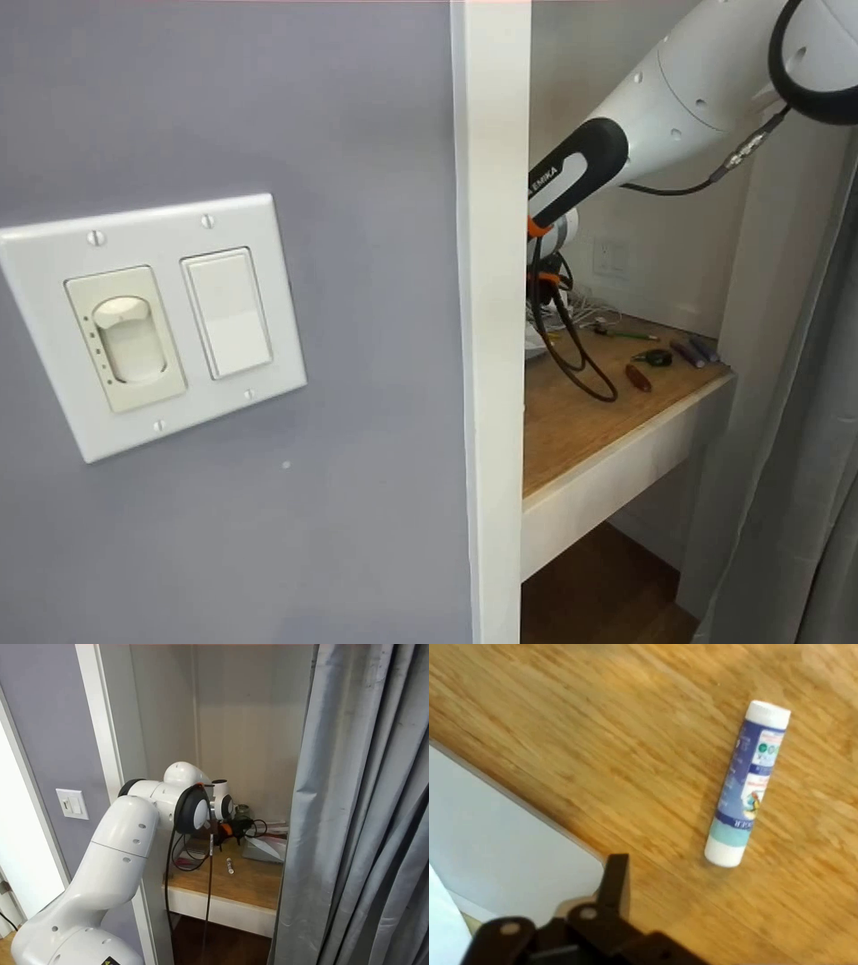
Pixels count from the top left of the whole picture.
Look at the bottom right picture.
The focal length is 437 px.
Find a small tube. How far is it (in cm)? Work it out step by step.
Pixel: (747, 779)
Opposite edges: (718, 866), (771, 704)
Span in the image = sqrt((771 - 718)^2 + (866 - 704)^2) = 170 px
Physical span: about 10.2 cm
Depth = focal length * physical span / span in the image = 437 * 10.2 / 170 = 26.2 cm
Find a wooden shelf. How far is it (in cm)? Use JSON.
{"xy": [847, 743], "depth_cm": 24.7}
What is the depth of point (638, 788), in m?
0.276
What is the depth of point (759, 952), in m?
0.304
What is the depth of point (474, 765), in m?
0.287
